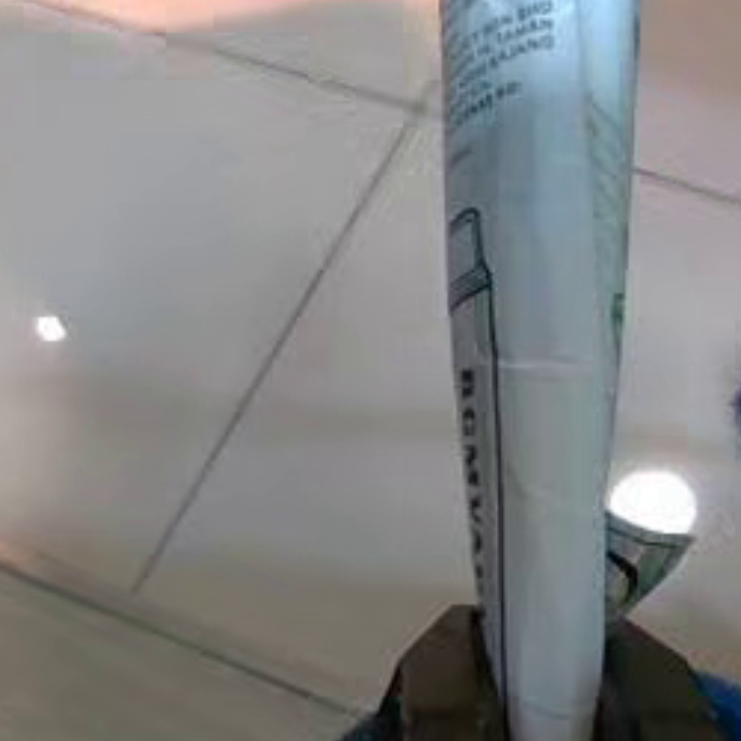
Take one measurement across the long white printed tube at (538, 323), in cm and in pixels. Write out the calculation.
Real size ~ 1.1 cm
Edge pixels: (451, 331), (607, 317)
Size in the image = sqrt((607 - 451)**2 + (331 - 317)**2) = 157 px
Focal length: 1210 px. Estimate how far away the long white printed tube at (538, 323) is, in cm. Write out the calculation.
Distance = focal length * real size / size in the image = 1210 * 1.1 / 157 = 8.5 cm
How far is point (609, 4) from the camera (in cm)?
8.0
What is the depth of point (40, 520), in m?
0.83
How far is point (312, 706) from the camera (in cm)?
76.2
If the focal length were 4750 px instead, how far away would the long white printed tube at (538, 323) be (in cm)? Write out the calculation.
Distance = focal length * real size / size in the image = 4750 * 1.1 / 157 = 33.3 cm
